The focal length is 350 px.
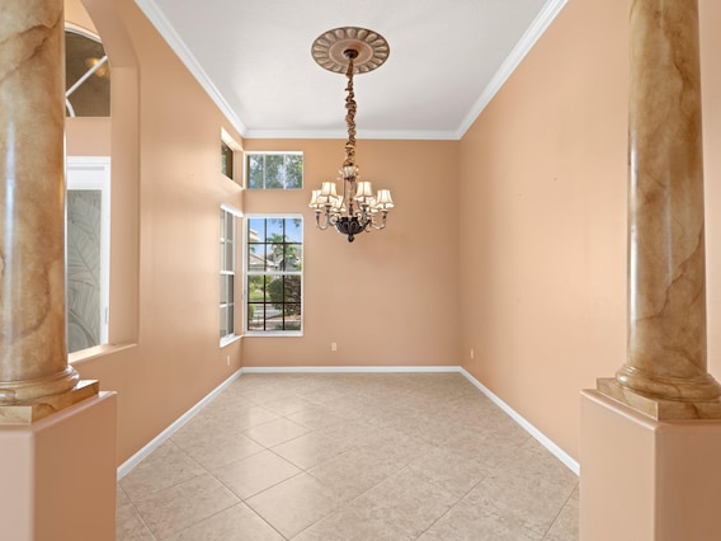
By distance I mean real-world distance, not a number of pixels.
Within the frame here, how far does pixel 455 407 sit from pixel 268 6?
4.10m

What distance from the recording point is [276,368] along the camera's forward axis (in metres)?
5.13

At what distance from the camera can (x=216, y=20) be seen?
9.61 feet

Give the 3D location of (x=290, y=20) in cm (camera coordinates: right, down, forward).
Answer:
(-59, -207, 290)

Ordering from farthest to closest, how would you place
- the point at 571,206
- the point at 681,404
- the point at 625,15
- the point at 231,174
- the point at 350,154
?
the point at 231,174 → the point at 350,154 → the point at 571,206 → the point at 625,15 → the point at 681,404

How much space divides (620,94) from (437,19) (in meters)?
1.58

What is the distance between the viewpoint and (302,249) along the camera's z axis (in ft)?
17.1

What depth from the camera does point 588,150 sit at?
7.88 ft

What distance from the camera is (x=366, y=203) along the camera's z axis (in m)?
3.44

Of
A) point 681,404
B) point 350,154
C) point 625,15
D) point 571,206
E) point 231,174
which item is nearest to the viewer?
point 681,404

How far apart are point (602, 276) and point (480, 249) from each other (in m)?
2.19

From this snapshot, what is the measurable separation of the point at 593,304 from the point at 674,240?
4.15 feet

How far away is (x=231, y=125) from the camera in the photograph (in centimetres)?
467

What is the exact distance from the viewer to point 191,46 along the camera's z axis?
3244mm

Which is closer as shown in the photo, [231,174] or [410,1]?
[410,1]

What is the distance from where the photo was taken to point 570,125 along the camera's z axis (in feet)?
8.52

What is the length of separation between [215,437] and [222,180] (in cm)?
294

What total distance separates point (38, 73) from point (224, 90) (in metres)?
3.18

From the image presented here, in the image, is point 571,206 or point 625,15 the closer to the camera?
point 625,15

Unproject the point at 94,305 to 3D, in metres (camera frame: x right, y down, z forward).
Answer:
(-2.29, 0.30, 2.99)

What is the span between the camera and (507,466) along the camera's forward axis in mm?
2555

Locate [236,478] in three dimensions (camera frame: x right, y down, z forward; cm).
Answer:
(-84, 141, 237)

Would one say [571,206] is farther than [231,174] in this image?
No
